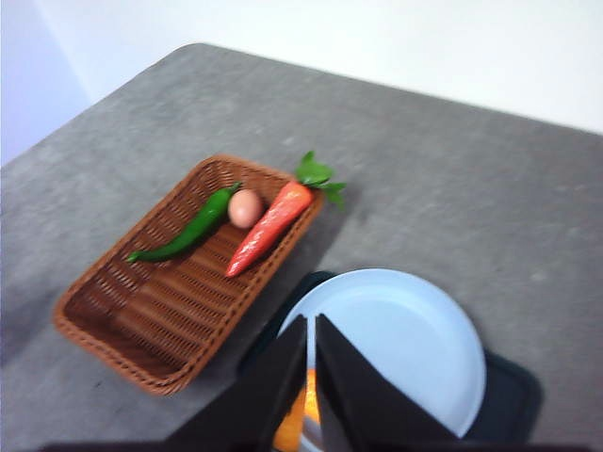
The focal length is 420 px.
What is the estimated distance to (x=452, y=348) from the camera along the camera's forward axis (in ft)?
1.395

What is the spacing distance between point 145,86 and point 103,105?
0.309 feet

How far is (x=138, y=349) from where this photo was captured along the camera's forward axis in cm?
46.6

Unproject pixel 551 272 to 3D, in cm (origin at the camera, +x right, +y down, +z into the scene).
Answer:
(27.4, 5.4, 48.3)

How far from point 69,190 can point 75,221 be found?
0.082 metres

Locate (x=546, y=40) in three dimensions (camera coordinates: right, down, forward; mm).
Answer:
(318, -248, 570)

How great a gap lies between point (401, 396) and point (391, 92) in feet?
2.437

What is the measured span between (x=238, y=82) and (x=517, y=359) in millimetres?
693

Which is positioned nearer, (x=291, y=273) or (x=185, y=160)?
(x=291, y=273)

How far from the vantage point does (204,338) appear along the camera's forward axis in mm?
473

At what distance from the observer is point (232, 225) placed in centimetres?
58.0

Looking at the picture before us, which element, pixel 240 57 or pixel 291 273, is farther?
pixel 240 57

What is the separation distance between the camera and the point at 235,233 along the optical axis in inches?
22.45

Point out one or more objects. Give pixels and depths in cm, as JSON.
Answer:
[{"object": "basket", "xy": [159, 320], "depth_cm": 49.5}, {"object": "plate", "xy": [395, 349], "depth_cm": 44.1}, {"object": "corn", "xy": [289, 427], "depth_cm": 8.6}]

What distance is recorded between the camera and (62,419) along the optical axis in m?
0.443

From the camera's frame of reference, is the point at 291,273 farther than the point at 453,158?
No

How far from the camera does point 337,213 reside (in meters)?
0.586

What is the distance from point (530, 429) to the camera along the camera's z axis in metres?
0.377
